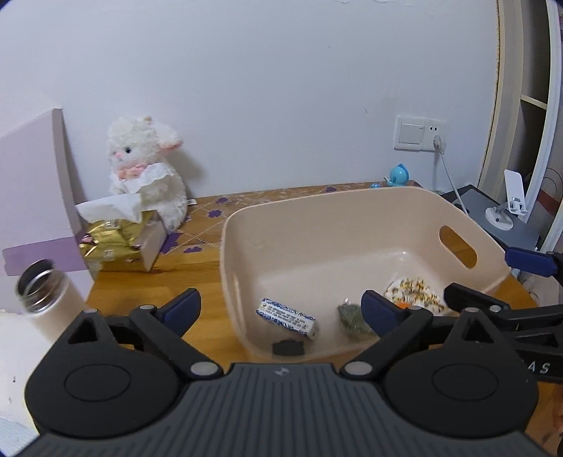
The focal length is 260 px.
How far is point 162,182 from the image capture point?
0.42m

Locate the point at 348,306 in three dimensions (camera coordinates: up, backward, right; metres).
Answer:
(-0.093, -0.299, 0.079)

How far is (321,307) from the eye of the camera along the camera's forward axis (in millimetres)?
323

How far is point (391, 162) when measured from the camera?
61.9cm

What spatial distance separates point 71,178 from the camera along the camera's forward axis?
0.48 metres

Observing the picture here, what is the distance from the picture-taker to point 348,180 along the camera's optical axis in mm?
628

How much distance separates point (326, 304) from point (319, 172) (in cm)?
36.1

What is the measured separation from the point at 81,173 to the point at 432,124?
2.912 ft

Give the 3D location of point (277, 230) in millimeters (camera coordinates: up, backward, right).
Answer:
(-2, -330, -6)

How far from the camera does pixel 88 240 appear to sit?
1.172ft

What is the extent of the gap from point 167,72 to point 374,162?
20.30 inches

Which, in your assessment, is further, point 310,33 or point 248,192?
point 248,192

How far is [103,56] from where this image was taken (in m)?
0.35

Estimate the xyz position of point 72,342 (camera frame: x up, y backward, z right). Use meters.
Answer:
(-0.040, -0.063, -0.073)

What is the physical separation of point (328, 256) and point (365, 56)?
1.428 ft

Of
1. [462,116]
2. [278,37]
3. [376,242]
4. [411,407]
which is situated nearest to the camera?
[411,407]

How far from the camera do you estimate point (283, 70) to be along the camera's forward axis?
45.7cm

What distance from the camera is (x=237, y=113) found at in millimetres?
494

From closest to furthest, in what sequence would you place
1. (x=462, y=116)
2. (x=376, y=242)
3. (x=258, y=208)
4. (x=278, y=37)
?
1. (x=258, y=208)
2. (x=376, y=242)
3. (x=278, y=37)
4. (x=462, y=116)

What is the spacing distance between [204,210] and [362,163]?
0.39 metres

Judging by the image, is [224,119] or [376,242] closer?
[376,242]

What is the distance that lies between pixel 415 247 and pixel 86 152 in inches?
27.27
